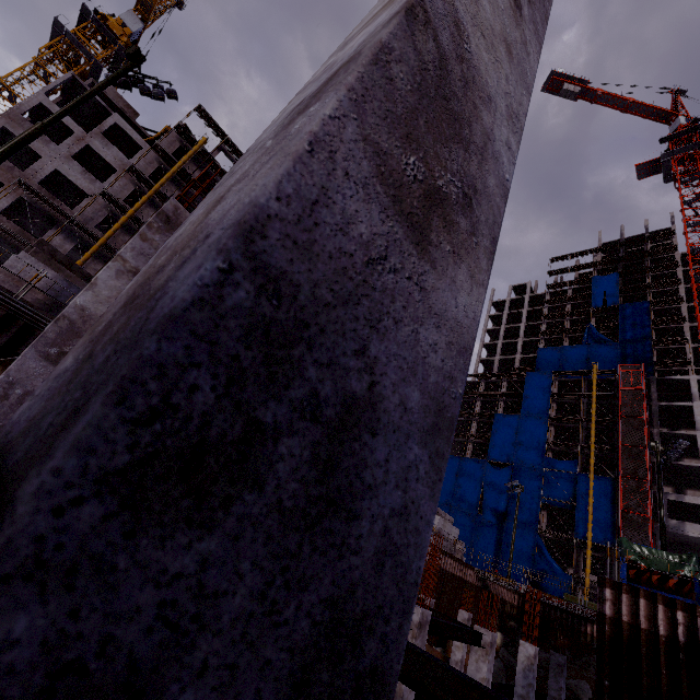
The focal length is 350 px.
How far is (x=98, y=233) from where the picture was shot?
3281cm

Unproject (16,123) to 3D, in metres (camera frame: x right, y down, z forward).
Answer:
(-27.79, -18.94, 29.20)

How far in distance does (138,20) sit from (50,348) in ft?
221

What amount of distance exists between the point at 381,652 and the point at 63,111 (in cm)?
1848

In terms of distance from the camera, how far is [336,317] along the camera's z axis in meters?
0.53

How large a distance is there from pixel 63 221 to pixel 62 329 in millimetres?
36307

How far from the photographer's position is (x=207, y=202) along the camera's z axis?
873 millimetres

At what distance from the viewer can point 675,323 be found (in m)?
54.5

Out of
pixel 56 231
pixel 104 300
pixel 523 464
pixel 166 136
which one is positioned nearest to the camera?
pixel 104 300

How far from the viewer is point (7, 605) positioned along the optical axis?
0.26 metres

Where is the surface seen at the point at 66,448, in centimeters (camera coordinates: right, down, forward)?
(-24, 8, 29)

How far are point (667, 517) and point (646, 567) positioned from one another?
37.1m

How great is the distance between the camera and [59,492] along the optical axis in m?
0.28

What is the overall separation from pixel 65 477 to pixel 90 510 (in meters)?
0.04

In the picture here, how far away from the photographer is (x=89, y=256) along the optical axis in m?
30.0

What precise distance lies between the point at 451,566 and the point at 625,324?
5184 cm

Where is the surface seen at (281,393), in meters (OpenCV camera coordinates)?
(-0.09, 0.06, 0.45)

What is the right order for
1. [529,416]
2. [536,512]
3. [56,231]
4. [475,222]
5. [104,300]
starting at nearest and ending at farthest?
[475,222] → [104,300] → [56,231] → [536,512] → [529,416]

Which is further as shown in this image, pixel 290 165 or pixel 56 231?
pixel 56 231

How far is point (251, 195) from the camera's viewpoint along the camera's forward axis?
50 centimetres

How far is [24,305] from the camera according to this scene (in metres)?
9.78

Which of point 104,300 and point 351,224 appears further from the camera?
point 104,300

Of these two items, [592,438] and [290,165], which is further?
[592,438]
